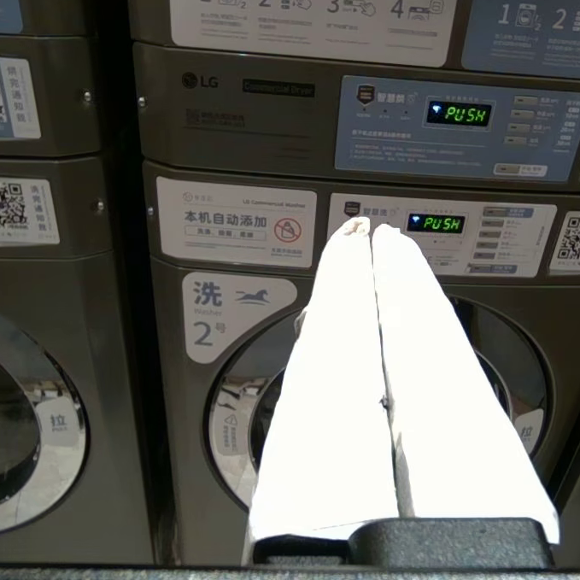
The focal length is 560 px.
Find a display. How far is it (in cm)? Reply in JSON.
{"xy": [449, 113], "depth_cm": 59.6}
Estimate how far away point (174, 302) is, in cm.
73.3
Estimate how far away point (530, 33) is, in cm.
55.6
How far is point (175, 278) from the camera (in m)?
0.709
